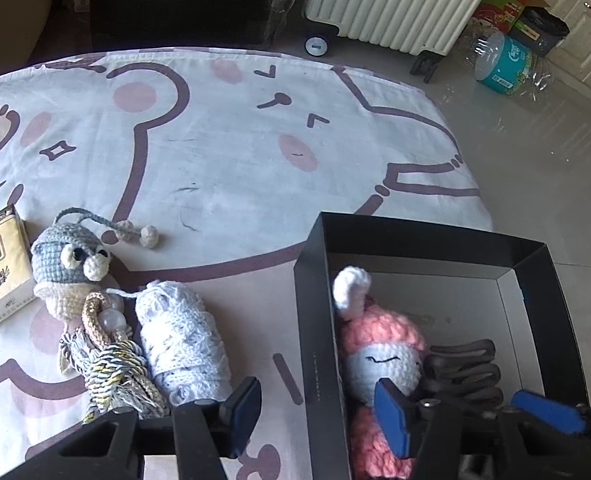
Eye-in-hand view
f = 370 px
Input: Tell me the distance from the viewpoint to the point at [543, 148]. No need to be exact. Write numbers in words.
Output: thirty-three inches
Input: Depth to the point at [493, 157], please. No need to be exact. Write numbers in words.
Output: twenty-eight inches
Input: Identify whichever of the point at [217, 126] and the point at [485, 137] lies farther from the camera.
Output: the point at [485, 137]
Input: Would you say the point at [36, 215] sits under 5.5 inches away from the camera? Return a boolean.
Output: false
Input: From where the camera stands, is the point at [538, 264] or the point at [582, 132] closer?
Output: the point at [538, 264]
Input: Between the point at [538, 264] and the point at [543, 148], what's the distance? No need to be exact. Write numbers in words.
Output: thirty-one inches
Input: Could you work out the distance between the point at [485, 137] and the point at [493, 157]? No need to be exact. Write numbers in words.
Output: three inches
